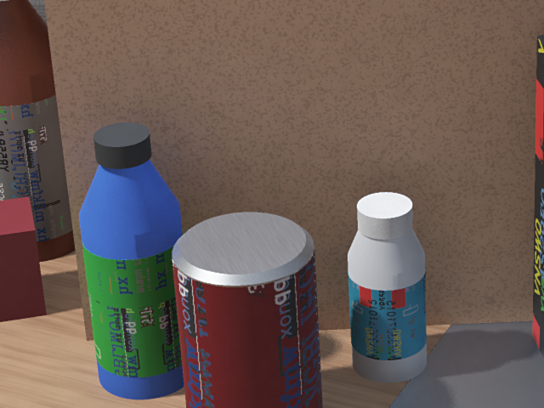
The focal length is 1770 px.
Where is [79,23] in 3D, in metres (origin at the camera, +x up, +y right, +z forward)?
(0.097, -0.104, 0.953)

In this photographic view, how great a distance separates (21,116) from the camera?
1.09 meters

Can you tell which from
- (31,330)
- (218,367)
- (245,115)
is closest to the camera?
(218,367)

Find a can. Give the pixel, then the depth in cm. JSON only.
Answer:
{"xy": [248, 313], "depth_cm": 89.4}

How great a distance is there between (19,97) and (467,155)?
0.28 metres

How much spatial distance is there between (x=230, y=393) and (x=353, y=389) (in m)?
0.10

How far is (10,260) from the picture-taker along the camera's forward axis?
105.4 cm

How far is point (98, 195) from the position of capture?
0.95m

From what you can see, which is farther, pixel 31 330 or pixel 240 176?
pixel 31 330

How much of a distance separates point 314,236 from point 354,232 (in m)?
0.02

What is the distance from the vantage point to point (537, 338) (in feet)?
3.32

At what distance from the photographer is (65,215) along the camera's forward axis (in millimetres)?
1130

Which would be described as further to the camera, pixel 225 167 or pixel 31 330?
pixel 31 330

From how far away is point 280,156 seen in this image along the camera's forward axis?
0.99 metres

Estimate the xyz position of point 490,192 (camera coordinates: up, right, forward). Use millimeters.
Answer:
(6, 123, 1000)

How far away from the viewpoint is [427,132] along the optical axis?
0.98 metres

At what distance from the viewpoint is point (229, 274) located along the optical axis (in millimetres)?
888

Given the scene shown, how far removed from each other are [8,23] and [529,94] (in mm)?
322
